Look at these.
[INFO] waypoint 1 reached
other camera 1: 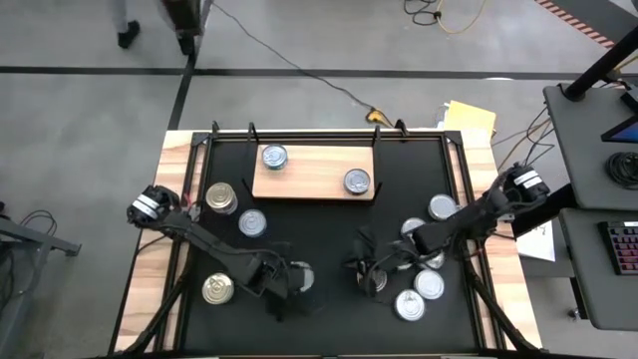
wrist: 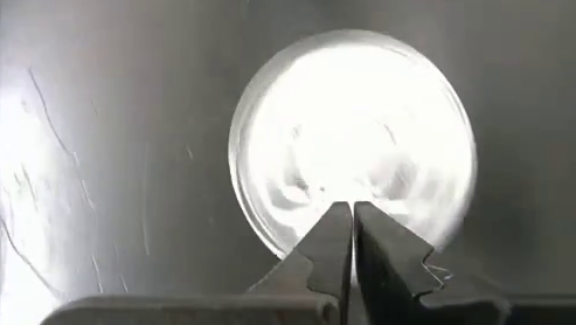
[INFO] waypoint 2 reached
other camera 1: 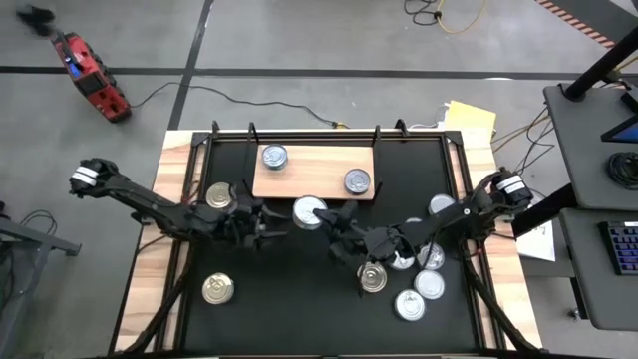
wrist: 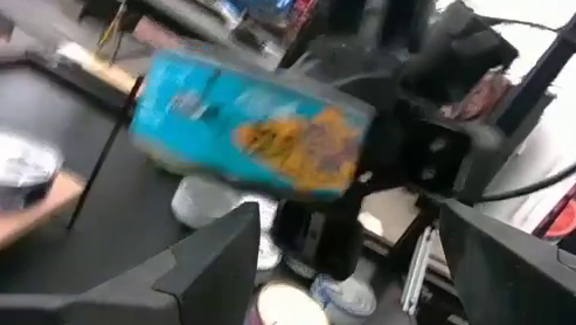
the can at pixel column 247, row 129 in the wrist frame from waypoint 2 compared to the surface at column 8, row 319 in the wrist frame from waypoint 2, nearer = the surface at column 8, row 319 in the wrist frame from waypoint 2
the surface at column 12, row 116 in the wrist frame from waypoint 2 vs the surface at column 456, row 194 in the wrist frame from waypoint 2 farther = the surface at column 12, row 116 in the wrist frame from waypoint 2
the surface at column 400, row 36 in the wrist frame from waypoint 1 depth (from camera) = 15.7 cm
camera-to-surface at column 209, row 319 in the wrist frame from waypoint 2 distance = 7.2 cm
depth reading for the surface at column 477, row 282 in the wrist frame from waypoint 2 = 8.4 cm
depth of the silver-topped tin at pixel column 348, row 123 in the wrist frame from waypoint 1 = 13.3 cm
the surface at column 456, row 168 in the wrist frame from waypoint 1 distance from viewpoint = 13.5 cm
